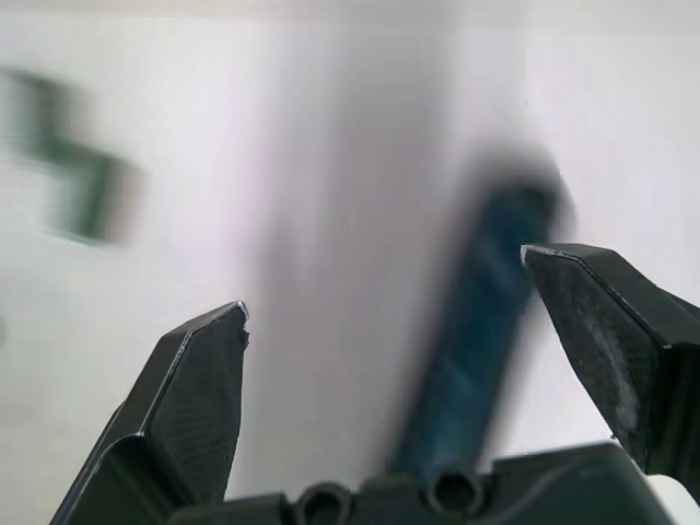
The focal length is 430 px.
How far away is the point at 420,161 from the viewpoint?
0.179 meters

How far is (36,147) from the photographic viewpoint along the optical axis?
0.203 meters

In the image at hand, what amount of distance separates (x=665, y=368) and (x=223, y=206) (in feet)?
0.549

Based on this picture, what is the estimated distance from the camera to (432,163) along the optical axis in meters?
0.178

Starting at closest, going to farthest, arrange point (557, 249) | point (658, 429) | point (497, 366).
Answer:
point (658, 429)
point (557, 249)
point (497, 366)

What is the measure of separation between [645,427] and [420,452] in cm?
11.3

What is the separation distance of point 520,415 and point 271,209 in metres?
0.128

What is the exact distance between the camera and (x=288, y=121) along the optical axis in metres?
0.187

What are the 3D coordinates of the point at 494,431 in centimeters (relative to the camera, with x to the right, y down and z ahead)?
(5.4, 6.4, 16.1)

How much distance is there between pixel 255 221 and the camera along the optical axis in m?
0.185

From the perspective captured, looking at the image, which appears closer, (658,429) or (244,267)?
(658,429)

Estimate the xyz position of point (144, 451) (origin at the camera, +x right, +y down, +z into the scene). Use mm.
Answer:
(-30, 28, 62)

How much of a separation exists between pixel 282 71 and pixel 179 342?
0.489 feet

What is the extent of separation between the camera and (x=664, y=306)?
0.216 feet

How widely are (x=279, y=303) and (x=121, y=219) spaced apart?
86 mm

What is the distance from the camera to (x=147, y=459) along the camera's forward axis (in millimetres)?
63

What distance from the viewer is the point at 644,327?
0.063 meters

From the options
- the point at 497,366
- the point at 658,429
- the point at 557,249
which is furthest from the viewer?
the point at 497,366

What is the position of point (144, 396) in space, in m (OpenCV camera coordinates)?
(-0.033, 0.021, 0.067)

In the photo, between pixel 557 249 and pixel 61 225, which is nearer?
pixel 557 249

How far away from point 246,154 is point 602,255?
0.491 ft

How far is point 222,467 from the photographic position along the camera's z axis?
0.264 feet

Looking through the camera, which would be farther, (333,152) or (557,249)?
(333,152)
